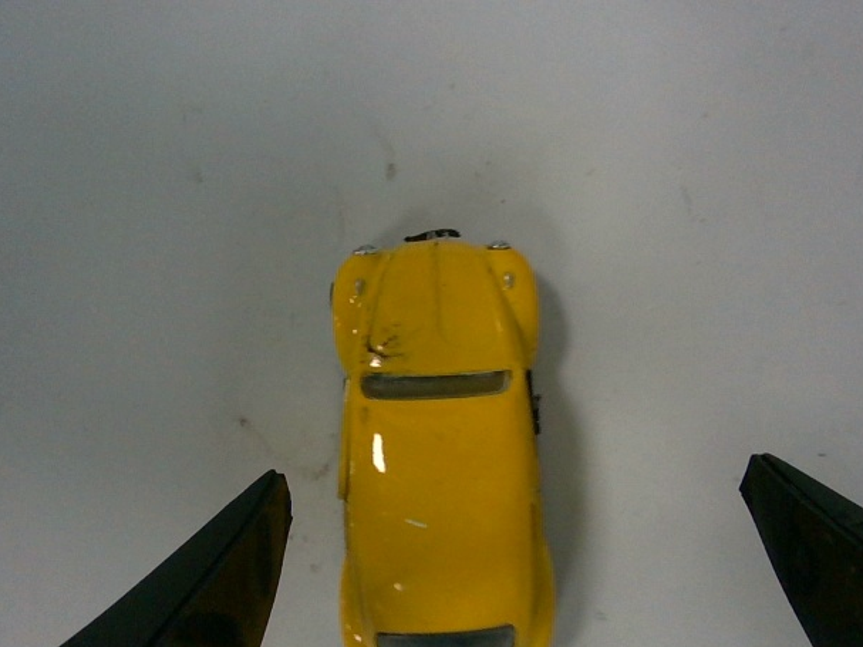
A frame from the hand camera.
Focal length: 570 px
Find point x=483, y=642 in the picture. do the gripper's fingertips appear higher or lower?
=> higher
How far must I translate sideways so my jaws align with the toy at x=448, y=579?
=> left by 0.8 cm
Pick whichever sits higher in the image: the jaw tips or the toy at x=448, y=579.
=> the jaw tips
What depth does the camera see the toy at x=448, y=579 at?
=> 11.0 cm
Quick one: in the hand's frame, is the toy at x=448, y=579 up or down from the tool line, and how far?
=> down by 2.4 cm
